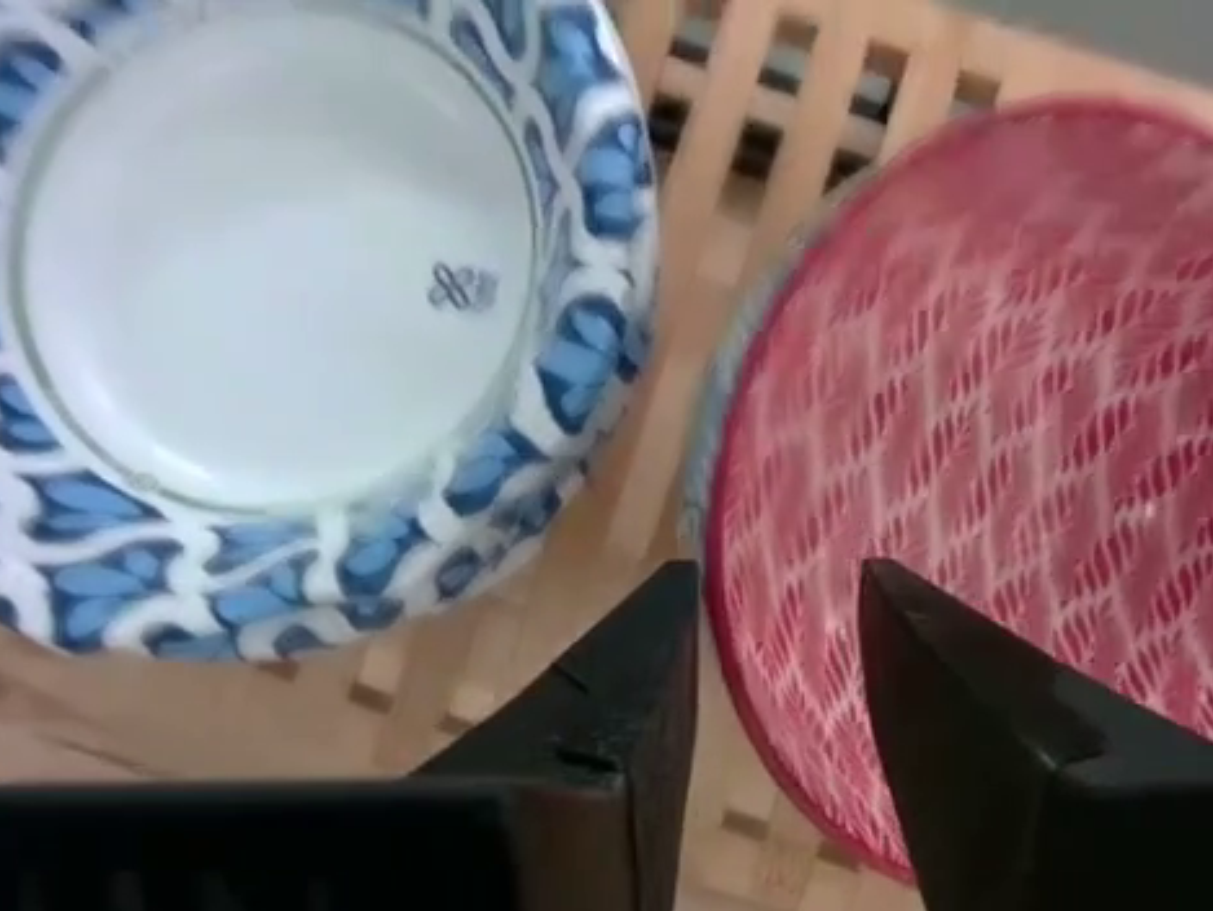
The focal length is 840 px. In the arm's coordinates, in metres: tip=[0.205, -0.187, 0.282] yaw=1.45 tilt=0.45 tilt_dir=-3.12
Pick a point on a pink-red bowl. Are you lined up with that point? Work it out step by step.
Pink-red bowl: at (1126, 397)
Spot straight below the gripper: (785, 571)
Error right in the picture ≈ 0.070 m
Error up in the picture ≈ 0.039 m
Picture right, in the arm's axes = (cos(yaw), sin(yaw)) = (cos(1.45), sin(1.45)) = (0.121, 0.993)
Picture up, in the arm's axes = (-sin(yaw), cos(yaw)) = (-0.993, 0.121)
Move = error right * picture right + error up * picture up = 0.070 * (0.121, 0.993) + 0.039 * (-0.993, 0.121) = (-0.030, 0.074) m
New position = tip + move = (0.205, -0.187) + (-0.030, 0.074) = (0.175, -0.113) m
Distance to move = sqrt((-0.030)^2 + 0.074^2) = 0.080 m
Lined up (within 0.02 m)? 0.080 >= 0.02, so no
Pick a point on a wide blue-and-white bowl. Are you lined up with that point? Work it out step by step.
Wide blue-and-white bowl: at (241, 555)
Spot straight below the gripper: (785, 571)
Error right in the picture ≈ -0.130 m
Error up in the picture ≈ 0.004 m
Picture right, in the arm's axes = (cos(yaw), sin(yaw)) = (cos(1.45), sin(1.45)) = (0.121, 0.993)
Picture up, in the arm's axes = (-sin(yaw), cos(yaw)) = (-0.993, 0.121)
Move = error right * picture right + error up * picture up = -0.130 * (0.121, 0.993) + 0.004 * (-0.993, 0.121) = (-0.020, -0.129) m
New position = tip + move = (0.205, -0.187) + (-0.020, -0.129) = (0.185, -0.316) m
Distance to move = sqrt((-0.020)^2 + (-0.129)^2) = 0.131 m
Lined up (within 0.02 m)? 0.131 >= 0.02, so no
